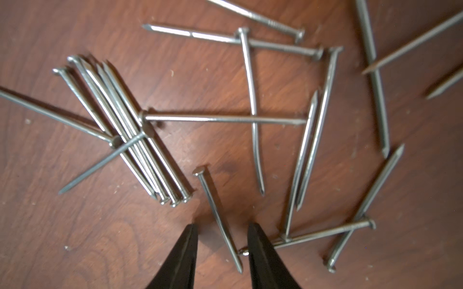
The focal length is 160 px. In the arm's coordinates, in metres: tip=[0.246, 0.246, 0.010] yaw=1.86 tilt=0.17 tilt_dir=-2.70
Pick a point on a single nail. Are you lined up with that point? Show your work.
Single nail: at (218, 217)
Going straight down, the gripper lands at: (224, 234)
Offset right in the picture ~ -0.003 m
Offset up in the picture ~ 0.011 m
Picture right, in the arm's axes = (cos(yaw), sin(yaw)) = (cos(1.86), sin(1.86)) = (-0.285, 0.958)
Picture up, in the arm's axes = (-sin(yaw), cos(yaw)) = (-0.958, -0.285)
Move = offset right * picture right + offset up * picture up = -0.003 * (-0.285, 0.958) + 0.011 * (-0.958, -0.285) = (-0.010, -0.006) m
Goal = tip + move = (0.246, 0.246) + (-0.010, -0.006) = (0.236, 0.240) m
Distance to move = sqrt((-0.010)**2 + (-0.006)**2) = 0.012 m
Lined up (within 0.02 m)? 0.012 < 0.02, so yes
